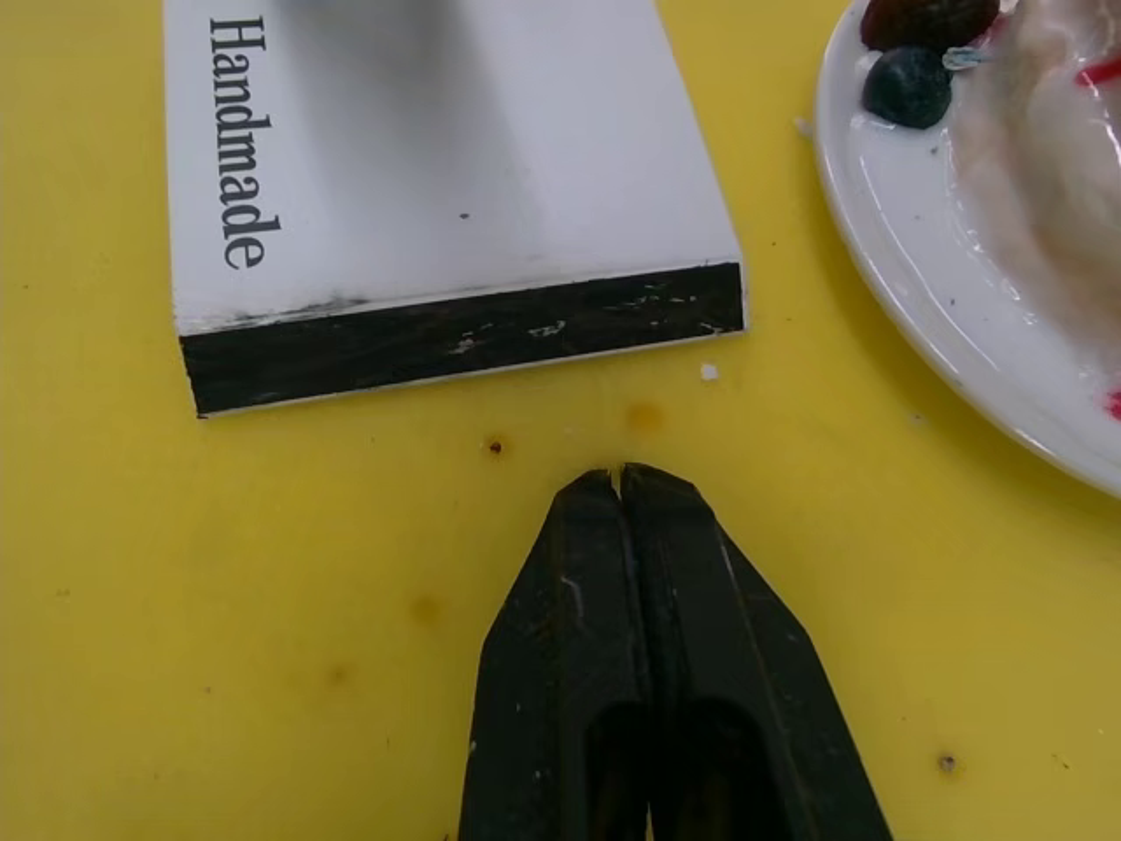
How wide is the black strip @ column 274, row 363, for grasping purposes? Reply in plain English.

Width-wise, the black strip @ column 274, row 363 comes in at 11 mm.

From where this photo was taken, how far away is the black strip @ column 274, row 363? Reply in plain English.

The z-distance from the camera to the black strip @ column 274, row 363 is 98 mm.

Can u tell how long the black strip @ column 274, row 363 is
Reply in plain English.

At its longest, the black strip @ column 274, row 363 measures roughly 83 mm.

